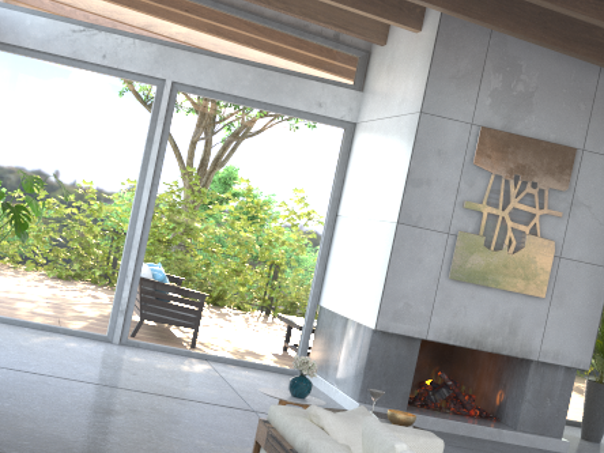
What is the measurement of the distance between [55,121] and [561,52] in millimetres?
4906

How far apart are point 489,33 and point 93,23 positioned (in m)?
3.91

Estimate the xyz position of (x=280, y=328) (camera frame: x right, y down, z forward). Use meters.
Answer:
(-0.22, 1.05, 12.42)

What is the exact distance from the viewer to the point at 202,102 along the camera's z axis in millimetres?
12161

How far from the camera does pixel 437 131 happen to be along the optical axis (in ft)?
34.3

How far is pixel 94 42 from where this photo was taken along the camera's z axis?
38.9ft

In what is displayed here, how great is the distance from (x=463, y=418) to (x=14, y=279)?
4.56 meters

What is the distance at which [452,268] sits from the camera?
34.4ft

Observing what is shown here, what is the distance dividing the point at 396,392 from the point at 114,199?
3502 millimetres

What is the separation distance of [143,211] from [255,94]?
1.63 m

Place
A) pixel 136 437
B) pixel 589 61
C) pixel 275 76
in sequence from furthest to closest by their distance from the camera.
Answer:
pixel 275 76, pixel 589 61, pixel 136 437

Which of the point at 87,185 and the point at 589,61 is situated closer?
the point at 589,61

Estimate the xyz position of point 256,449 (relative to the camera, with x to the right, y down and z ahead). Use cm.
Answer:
(-25, 122, 655)

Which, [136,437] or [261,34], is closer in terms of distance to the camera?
[136,437]

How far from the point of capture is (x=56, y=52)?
11773 mm

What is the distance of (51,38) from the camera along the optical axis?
11759 millimetres

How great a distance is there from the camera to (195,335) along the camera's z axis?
1224 cm

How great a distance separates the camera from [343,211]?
40.2 feet

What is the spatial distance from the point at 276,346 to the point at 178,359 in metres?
1.15

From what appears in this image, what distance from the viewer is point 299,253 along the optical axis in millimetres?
12442

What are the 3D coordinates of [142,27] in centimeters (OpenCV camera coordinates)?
(-159, -196, 1200)

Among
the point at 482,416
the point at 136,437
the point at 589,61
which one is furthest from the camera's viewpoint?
the point at 482,416

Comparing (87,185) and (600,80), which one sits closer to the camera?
(600,80)
